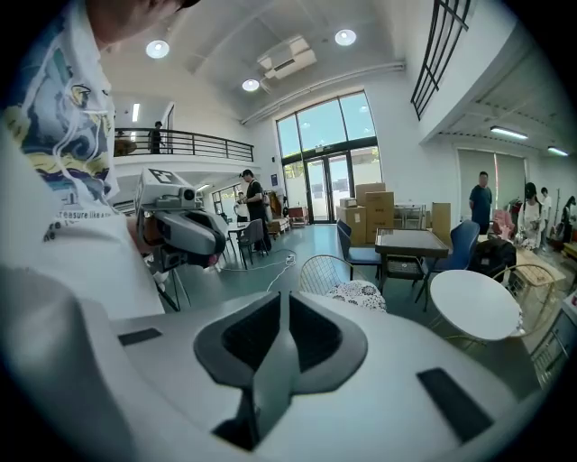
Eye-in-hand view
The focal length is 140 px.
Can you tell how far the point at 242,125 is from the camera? Roughly 4.50 m.
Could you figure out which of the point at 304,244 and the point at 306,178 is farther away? The point at 306,178.
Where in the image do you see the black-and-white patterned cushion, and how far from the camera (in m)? 358,293, 0.73 m
